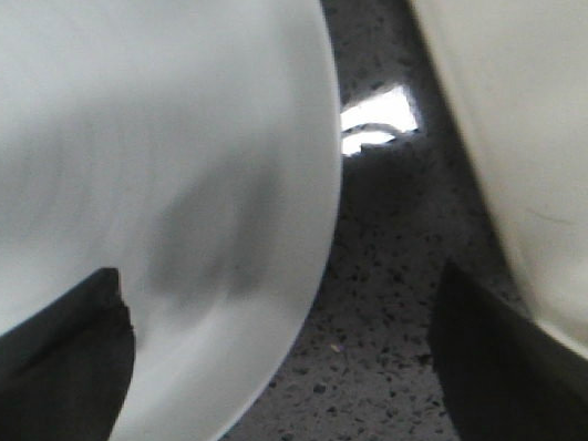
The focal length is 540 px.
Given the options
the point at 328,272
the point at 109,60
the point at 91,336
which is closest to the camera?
the point at 91,336

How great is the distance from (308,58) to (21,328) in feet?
0.255

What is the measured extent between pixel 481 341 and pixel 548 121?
6.1 centimetres

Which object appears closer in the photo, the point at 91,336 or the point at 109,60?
the point at 91,336

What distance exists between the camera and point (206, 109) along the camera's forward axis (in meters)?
0.121

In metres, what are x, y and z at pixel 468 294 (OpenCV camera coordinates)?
(0.032, 0.014, 0.102)

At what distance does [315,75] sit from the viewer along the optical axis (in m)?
0.121

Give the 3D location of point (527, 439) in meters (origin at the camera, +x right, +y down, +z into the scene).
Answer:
(0.035, 0.032, 0.084)

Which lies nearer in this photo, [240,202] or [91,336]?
[91,336]

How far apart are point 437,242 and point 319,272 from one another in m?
0.030

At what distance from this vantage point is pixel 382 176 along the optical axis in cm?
13.0

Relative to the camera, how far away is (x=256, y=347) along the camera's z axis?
138 millimetres

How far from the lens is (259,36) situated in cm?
11.8

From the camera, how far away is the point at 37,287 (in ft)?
0.427

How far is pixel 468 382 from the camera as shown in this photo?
102 millimetres

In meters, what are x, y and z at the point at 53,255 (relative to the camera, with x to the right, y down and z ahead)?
(-0.056, 0.008, 0.128)

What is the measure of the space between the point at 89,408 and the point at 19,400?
0.023 m

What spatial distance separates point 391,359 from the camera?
5.71 inches

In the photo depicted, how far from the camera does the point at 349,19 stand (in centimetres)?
11.8

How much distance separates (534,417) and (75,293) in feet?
0.253

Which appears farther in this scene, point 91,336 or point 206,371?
point 206,371

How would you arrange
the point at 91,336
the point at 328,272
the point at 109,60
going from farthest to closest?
the point at 328,272 > the point at 109,60 > the point at 91,336
